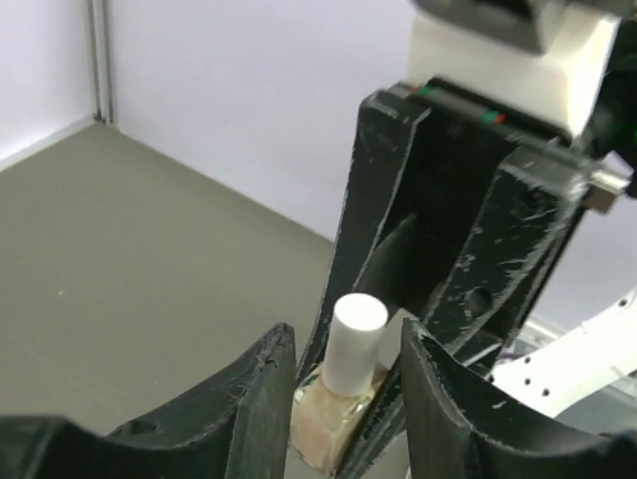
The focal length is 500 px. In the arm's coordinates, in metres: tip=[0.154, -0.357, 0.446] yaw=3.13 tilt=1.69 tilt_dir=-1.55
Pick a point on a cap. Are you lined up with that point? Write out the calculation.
Cap: at (356, 331)
Spot straight below the gripper: (346, 332)
Offset right in the picture: about 0.000 m
Offset up in the picture: about -0.007 m
Picture right, in the arm's axes = (cos(yaw), sin(yaw)) = (cos(3.13), sin(3.13)) = (-1.000, 0.012)
Picture up, in the arm's axes = (-sin(yaw), cos(yaw)) = (-0.012, -1.000)
Move = offset right * picture right + offset up * picture up = 0.000 * (-1.000, 0.012) + (-0.007) * (-0.012, -1.000) = (0.000, 0.007) m
New position = tip + move = (0.154, -0.357) + (0.000, 0.007) = (0.154, -0.350) m
Length of the move = sqrt(0.000^2 + 0.007^2) = 0.007 m
Lined up (within 0.02 m)? 0.007 < 0.02, so yes
